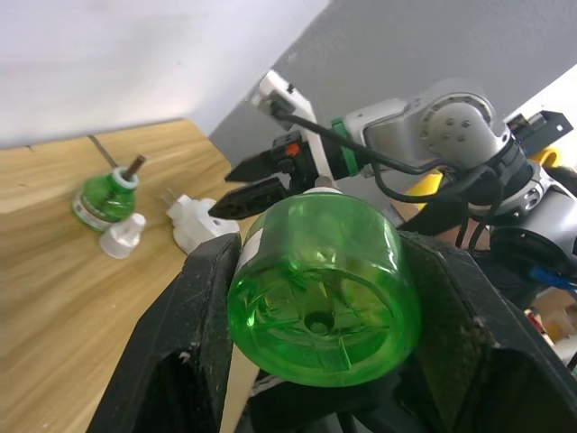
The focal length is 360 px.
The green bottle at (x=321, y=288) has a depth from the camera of 2.9in.
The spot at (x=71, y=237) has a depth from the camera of 10.8in.
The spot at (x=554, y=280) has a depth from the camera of 11.9in.
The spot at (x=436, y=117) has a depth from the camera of 10.6in.
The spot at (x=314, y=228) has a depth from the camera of 3.2in.
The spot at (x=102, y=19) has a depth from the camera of 10.0in.
